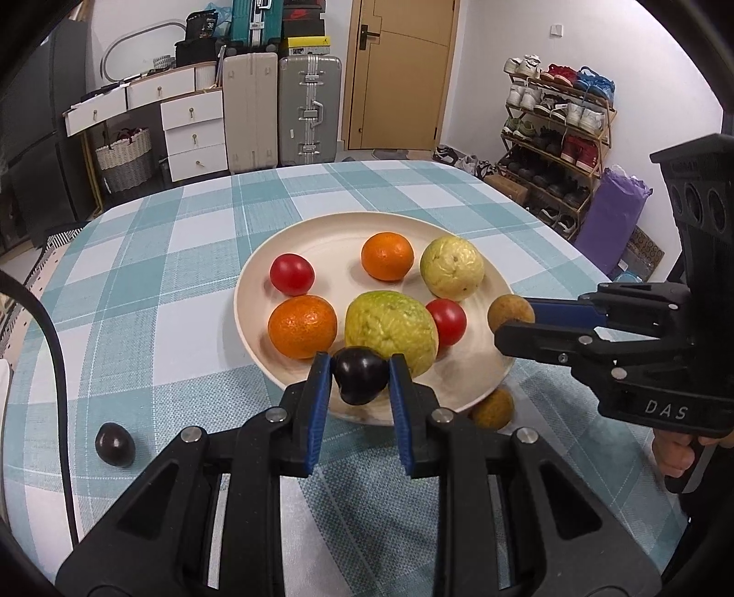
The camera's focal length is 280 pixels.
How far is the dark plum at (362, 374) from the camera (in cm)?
12.3
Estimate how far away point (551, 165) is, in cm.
146.0
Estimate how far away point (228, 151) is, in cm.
144.4
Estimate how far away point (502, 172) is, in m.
1.704
